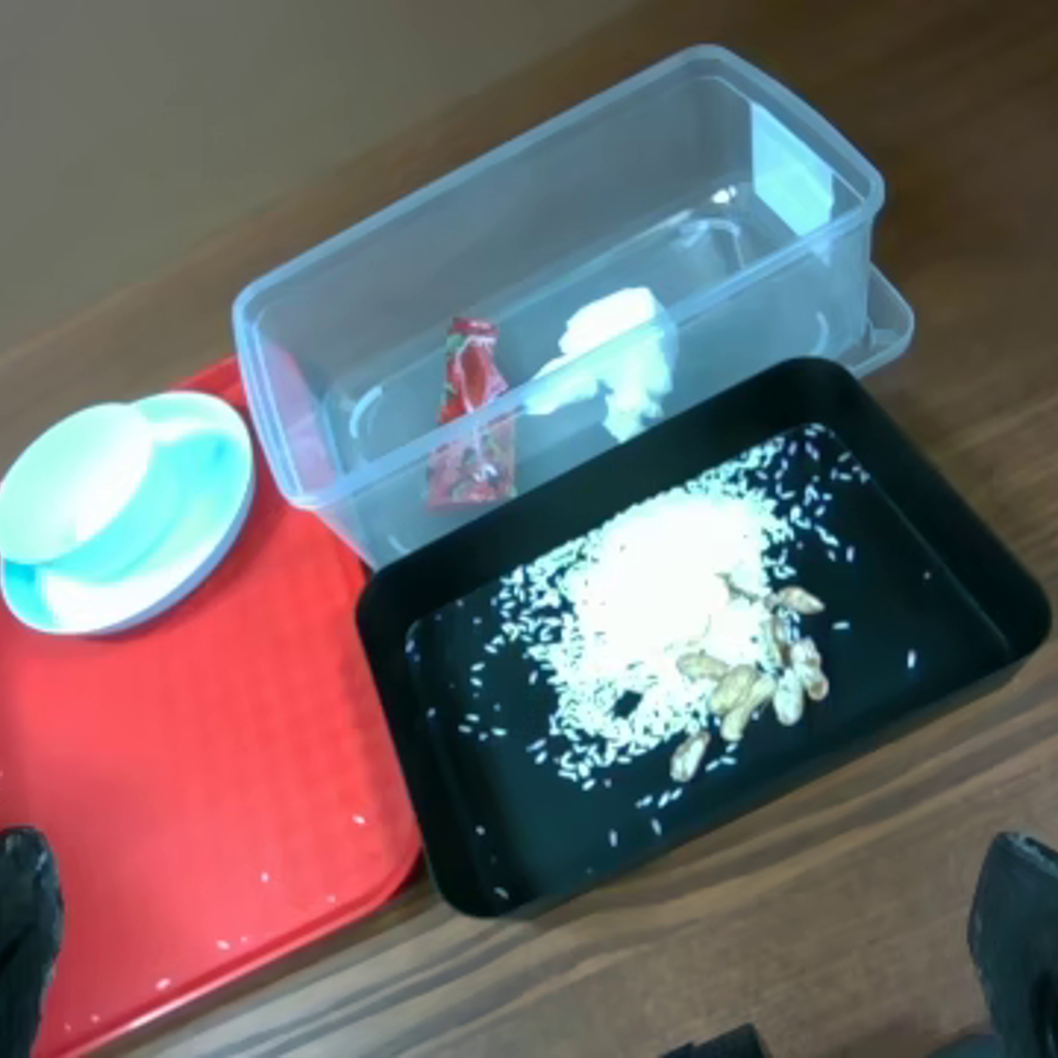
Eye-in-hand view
Does the cup fall inside the left half of the frame?
yes
Suppose someone pokes the cup so it slides left in the picture; does it go toward the centre or away from the centre of the frame?
away from the centre
In an upside-down mirrored copy of this picture, flipped only top to bottom, which half holds the part of the red tray seen at (180, 745): left or right?
left
Assuming grippers parked at each side edge of the image and the closer one picks things up, will the right gripper pick up the black tray seen at (930, 592)?
yes
If you covered the right half of this photo with your hand, would most of the red tray seen at (180, 745) still be visible?
yes
If the photo were flipped vertically, which side would the black tray seen at (930, 592) be on, left or right?
right
